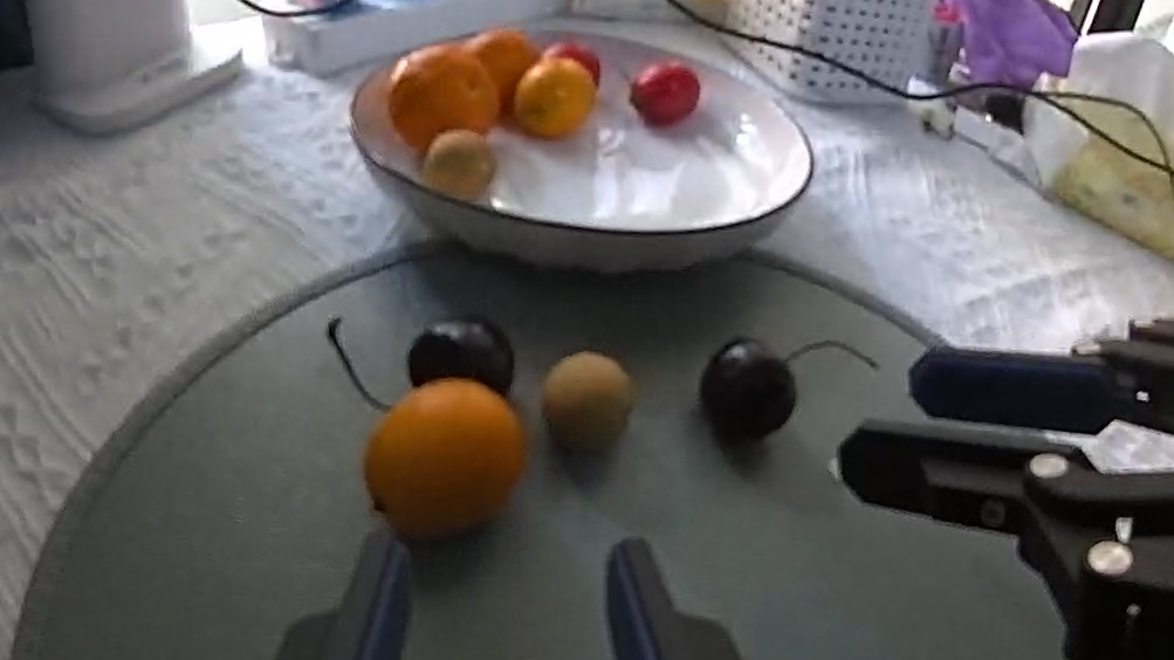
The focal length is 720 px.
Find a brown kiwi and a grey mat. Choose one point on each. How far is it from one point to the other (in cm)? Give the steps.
Brown kiwi: at (589, 397), depth ≈ 17.5 cm
Grey mat: at (155, 583), depth ≈ 15.2 cm
Offset across the image ≈ 11.3 cm
Depth offset = 17.5 − 15.2 = 2.3 cm
Distance = √(offset across the image² + depth offset²) = √(11.3² + 2.3²) = 11.5 cm
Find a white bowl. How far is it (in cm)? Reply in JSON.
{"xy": [694, 190], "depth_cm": 26.5}
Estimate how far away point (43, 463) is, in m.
0.171
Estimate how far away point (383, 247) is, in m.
0.244
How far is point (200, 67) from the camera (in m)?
0.317
